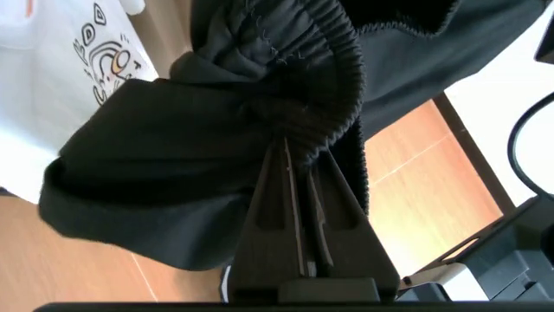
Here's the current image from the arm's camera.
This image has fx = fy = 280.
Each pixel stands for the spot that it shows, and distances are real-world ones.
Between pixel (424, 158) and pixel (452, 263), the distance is 110.4 centimetres.
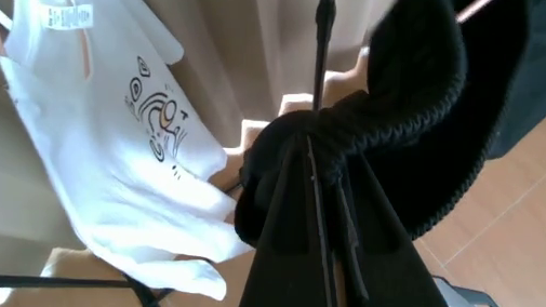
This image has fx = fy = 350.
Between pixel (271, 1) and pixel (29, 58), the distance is 70.2 centimetres.
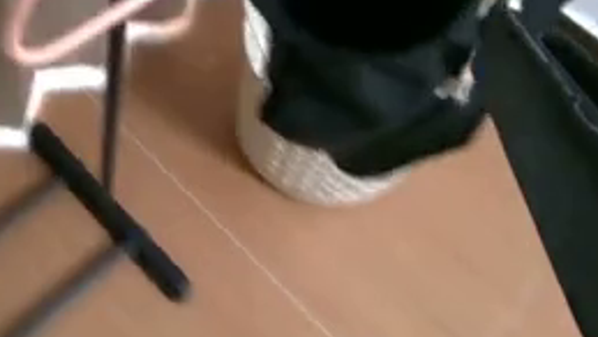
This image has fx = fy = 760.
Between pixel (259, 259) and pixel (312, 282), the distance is 9.2 centimetres.
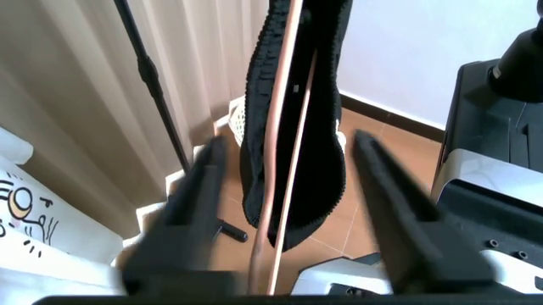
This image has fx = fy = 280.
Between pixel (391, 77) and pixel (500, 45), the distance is 40.7 centimetres.
